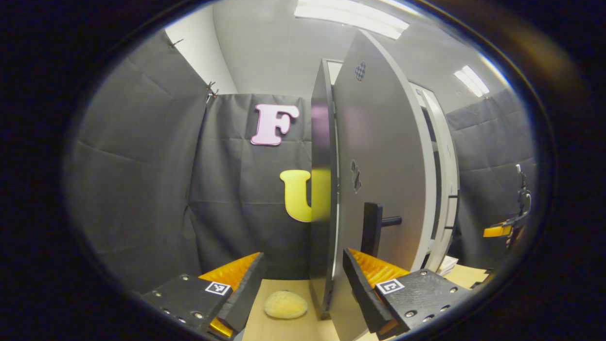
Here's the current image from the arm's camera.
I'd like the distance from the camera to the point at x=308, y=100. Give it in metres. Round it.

0.72

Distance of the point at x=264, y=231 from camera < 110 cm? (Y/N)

Y

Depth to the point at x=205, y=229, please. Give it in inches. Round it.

20

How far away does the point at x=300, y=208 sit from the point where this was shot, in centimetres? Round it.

59

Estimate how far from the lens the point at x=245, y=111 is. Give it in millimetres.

640

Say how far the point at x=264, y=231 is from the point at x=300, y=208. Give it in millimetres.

176

